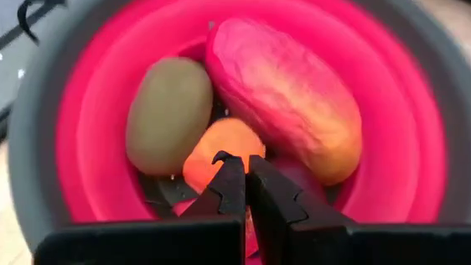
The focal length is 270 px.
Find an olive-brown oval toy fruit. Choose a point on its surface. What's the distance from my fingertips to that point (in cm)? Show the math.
Where the fingertips would meet: pixel (245, 164), depth ≈ 11.0 cm
Olive-brown oval toy fruit: pixel (173, 102), depth ≈ 14.6 cm
Ahead = object depth − fingertip depth = 14.6 − 11.0 = 3.6 cm
Right of the fingertips ≈ -3.6 cm
Down from the fingertips ≈ -2.7 cm
Total distance = √(ahead² + right² + down²) = √(3.6² + (-3.6)² + (-2.7)²) = 5.8 cm
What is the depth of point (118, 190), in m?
0.135
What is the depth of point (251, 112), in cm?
14.9
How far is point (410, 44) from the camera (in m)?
0.140
